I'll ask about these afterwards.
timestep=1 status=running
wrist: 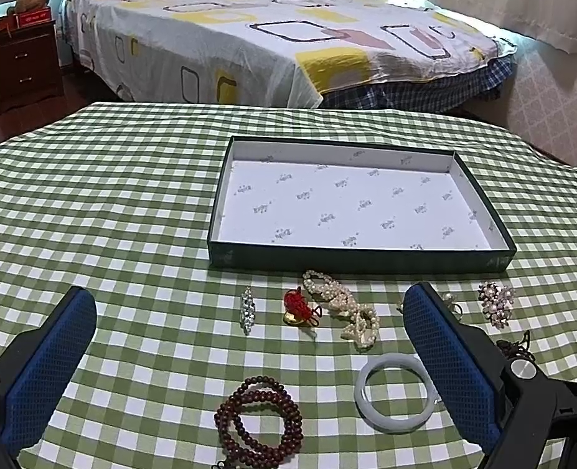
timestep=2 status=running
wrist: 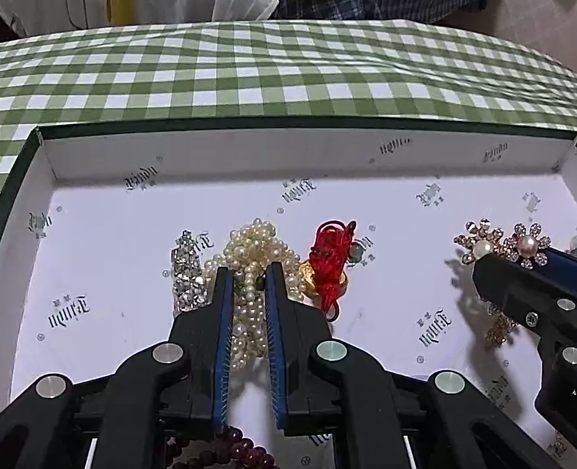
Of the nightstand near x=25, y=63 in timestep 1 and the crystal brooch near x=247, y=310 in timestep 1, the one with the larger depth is the nightstand.
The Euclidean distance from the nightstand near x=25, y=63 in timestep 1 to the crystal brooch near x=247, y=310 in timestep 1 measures 84.2 inches.
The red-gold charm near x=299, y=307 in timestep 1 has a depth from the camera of 12.9 inches.
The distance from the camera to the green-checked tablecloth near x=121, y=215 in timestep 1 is 16.3 inches.
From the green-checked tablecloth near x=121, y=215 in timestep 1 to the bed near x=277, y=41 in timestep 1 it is 23.4 inches.
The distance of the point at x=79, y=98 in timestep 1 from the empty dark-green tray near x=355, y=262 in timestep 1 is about 81.9 inches.
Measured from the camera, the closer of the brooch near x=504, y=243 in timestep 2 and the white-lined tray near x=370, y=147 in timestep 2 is the brooch.
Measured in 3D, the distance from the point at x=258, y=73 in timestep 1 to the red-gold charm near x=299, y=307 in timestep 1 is 24.6 inches.
